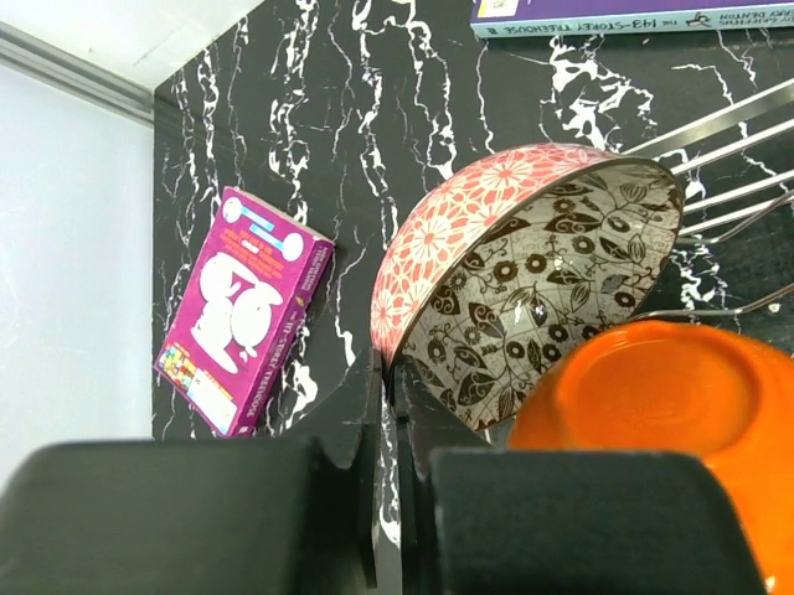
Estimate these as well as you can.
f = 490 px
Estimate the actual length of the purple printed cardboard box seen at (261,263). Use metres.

0.197 metres

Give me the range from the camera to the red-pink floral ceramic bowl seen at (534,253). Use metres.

0.207 metres

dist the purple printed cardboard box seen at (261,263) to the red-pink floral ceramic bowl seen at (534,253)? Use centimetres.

27.7 centimetres

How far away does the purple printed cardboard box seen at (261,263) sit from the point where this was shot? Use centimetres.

41.9 centimetres

